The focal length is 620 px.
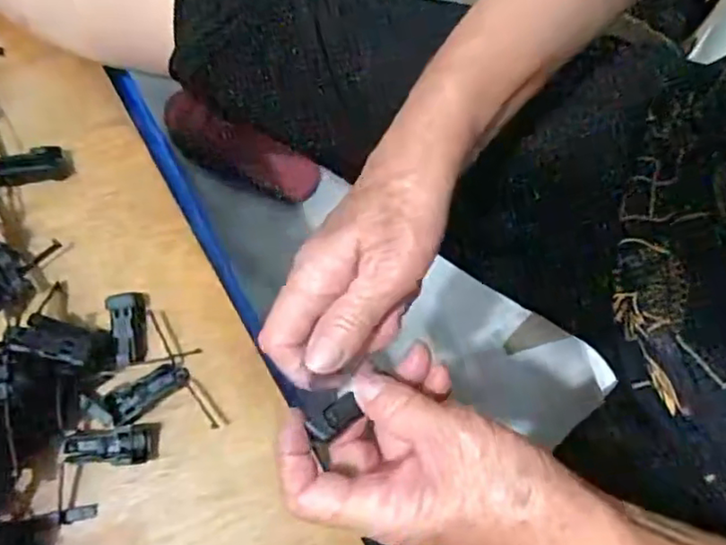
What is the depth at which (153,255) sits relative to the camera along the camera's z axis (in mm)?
411

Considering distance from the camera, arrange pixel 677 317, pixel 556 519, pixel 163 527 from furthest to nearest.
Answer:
pixel 163 527, pixel 677 317, pixel 556 519

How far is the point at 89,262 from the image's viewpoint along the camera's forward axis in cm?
41.1

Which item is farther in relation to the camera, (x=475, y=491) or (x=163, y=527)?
(x=163, y=527)

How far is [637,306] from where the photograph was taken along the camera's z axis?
33.1cm

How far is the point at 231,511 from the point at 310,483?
118 mm

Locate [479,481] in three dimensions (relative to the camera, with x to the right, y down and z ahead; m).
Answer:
(0.046, 0.082, 0.241)

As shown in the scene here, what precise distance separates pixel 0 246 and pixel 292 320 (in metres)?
0.24

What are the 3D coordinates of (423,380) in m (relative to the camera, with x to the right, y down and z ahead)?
(0.030, 0.053, 0.302)

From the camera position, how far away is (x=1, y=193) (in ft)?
1.38

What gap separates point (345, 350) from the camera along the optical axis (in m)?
0.28

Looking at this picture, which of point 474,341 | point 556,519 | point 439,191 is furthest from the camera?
point 474,341

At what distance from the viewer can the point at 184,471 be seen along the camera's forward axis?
0.36 metres

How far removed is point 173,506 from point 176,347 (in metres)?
0.09

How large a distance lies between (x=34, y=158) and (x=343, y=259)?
27.1cm

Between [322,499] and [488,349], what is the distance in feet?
1.61

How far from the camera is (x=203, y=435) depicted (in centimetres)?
37.2

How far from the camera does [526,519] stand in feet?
0.77

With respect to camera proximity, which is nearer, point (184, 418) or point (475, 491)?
point (475, 491)

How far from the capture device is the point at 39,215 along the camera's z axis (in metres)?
0.42

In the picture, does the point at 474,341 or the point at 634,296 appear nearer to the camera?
the point at 634,296

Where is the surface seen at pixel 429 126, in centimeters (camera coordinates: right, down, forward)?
(3.1, -6.7, 28.4)

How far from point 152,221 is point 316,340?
0.19m
